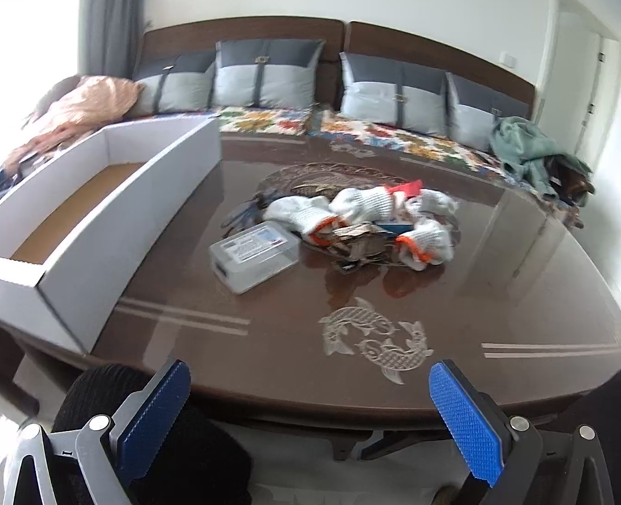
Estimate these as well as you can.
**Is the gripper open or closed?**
The gripper is open, with its two blue-padded fingers wide apart.

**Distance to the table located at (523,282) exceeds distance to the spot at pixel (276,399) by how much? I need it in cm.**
Looks like 15.9 cm.

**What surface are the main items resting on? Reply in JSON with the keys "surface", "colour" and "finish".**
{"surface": "table", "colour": "brown", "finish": "glossy"}

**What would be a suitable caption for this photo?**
White gloves, a clear plastic box and a long white box sit on a glossy brown table in front of a cushioned seat.

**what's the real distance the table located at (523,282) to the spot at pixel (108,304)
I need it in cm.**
Approximately 58.2 cm.

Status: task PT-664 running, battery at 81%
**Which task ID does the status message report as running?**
PT-664

